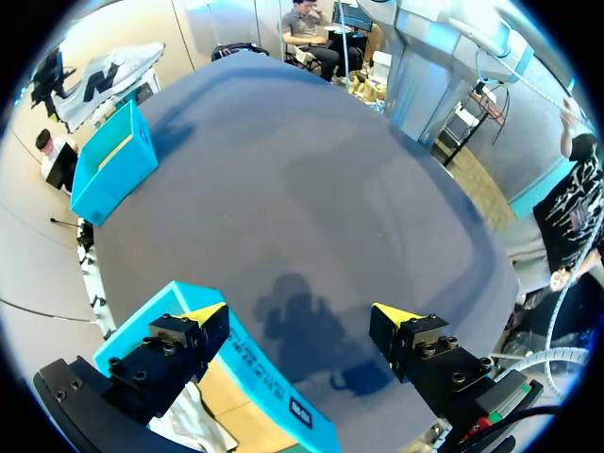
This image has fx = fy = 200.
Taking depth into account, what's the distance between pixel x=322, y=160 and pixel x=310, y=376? Roughly 454 mm in a straight line.
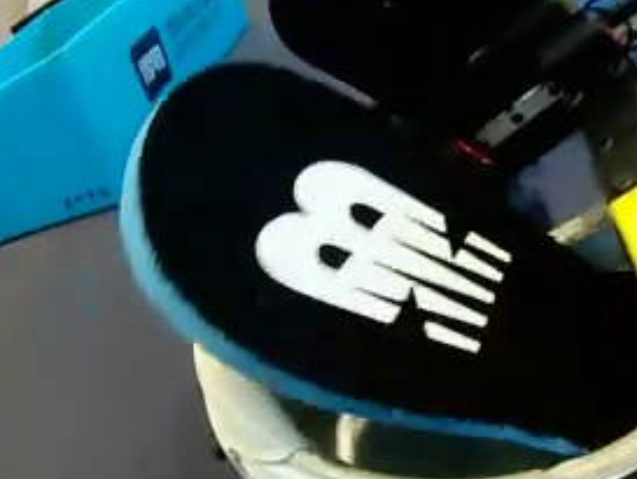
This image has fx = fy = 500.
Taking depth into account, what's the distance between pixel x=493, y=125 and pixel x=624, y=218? Roughly 64 mm in a straight line.
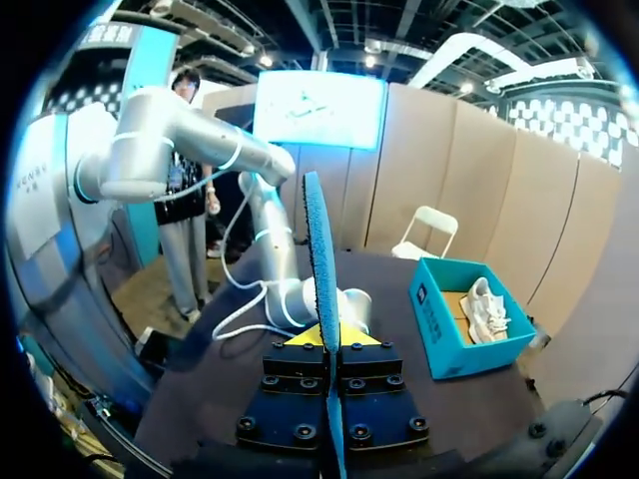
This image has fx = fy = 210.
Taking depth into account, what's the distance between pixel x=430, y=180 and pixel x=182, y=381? Roughly 2136 mm in a straight line.
